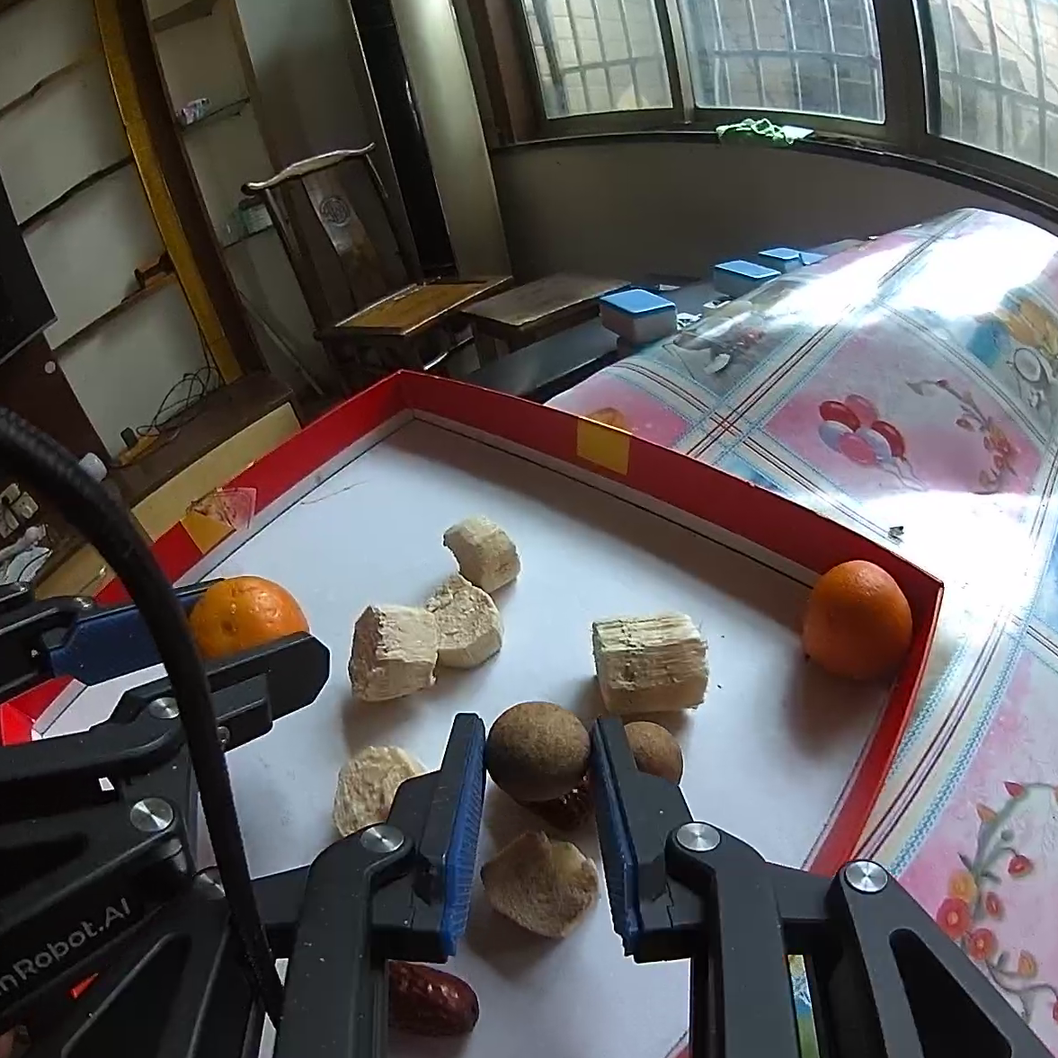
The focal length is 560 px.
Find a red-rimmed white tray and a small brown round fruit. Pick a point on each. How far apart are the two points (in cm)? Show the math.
Red-rimmed white tray: pixel (615, 520), depth ≈ 20.9 cm
Small brown round fruit: pixel (535, 756), depth ≈ 11.0 cm
Offset in the image plane ≈ 6.9 cm
Depth offset = 20.9 - 11.0 = 9.9 cm
Straight-line distance = √(offset in the image plane² + depth offset²) = √(6.9² + 9.9²) = 12.1 cm
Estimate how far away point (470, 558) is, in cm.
18.1
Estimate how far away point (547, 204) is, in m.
1.48
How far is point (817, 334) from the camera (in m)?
0.24
